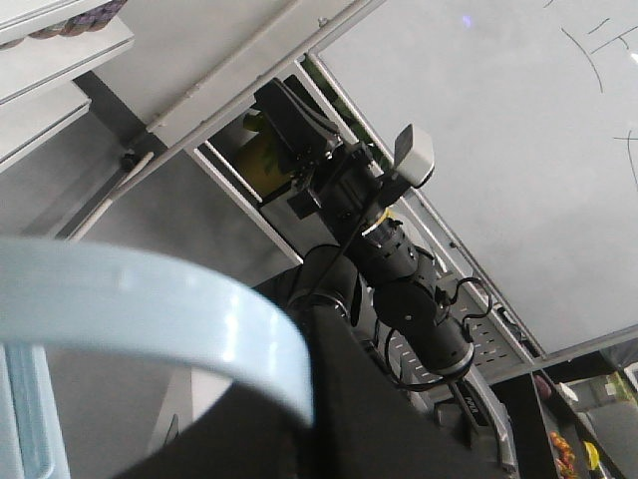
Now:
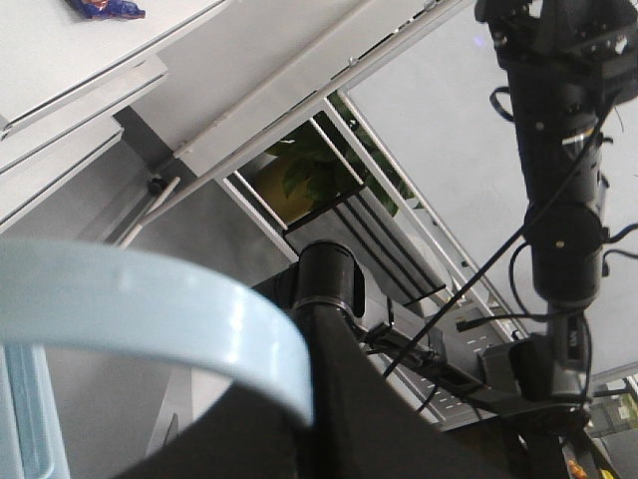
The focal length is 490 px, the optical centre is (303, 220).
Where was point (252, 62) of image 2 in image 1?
[224, 28]
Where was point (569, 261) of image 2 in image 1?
moved
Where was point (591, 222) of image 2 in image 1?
moved
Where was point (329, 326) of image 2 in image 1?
on the gripper
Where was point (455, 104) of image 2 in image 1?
[429, 65]
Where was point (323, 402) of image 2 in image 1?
on the gripper
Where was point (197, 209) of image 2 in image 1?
[174, 185]
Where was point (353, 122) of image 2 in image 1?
[328, 90]
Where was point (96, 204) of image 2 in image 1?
[63, 178]
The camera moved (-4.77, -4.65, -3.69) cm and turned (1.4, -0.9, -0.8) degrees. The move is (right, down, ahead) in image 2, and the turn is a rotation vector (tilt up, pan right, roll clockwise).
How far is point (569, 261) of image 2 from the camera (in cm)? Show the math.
In image 1: it moved, so can't triangulate
Depth by eye ~ 42.7 cm
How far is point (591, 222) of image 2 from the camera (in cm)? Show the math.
In image 1: it moved, so can't triangulate
Depth by eye ~ 40.2 cm
